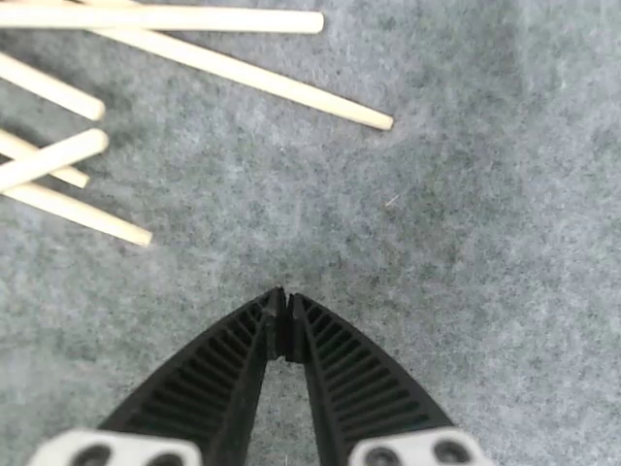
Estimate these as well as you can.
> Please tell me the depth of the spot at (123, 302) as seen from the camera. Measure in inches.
5.0 in
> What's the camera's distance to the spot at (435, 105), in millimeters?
137 mm
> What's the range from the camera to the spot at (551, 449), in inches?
6.2 in
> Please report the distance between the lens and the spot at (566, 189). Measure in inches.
5.8 in
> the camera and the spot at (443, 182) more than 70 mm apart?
yes
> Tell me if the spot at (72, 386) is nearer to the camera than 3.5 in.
no
